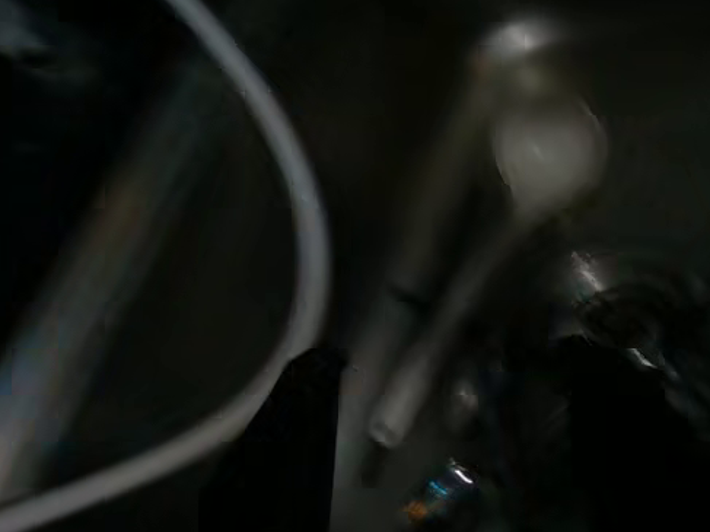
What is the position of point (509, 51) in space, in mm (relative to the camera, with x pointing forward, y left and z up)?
(429, -113, 156)

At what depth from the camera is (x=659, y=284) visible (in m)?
0.339

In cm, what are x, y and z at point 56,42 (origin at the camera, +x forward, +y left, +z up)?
(30.1, 14.7, 11.0)

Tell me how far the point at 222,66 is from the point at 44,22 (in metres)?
0.095

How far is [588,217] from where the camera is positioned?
0.377m

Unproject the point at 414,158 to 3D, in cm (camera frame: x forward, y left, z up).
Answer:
(40.4, -4.1, 7.3)

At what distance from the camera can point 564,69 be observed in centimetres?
42.0

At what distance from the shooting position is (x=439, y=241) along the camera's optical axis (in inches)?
15.36

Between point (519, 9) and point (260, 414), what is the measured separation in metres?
0.410

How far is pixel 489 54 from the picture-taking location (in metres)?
0.429

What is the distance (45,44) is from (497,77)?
286mm

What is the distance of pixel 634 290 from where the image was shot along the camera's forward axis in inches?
13.50

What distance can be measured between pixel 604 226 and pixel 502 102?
0.118 metres

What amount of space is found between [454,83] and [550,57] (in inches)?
2.92

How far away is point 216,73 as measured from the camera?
0.289 metres

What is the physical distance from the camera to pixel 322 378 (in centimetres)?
9.3

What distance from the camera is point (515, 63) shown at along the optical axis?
428 mm
